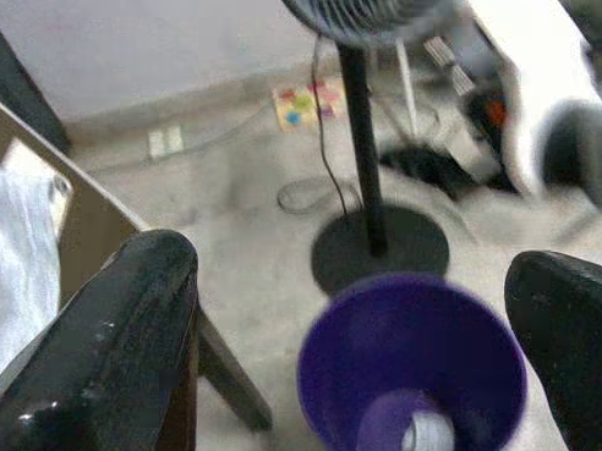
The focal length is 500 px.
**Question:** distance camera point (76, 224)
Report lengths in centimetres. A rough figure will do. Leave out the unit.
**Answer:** 36

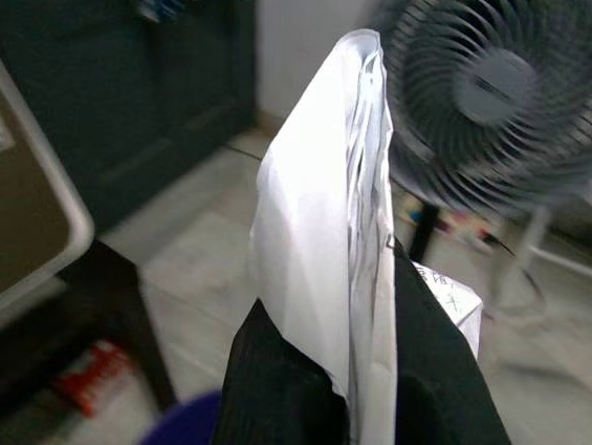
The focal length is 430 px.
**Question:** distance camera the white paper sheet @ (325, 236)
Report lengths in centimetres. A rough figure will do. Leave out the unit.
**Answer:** 6

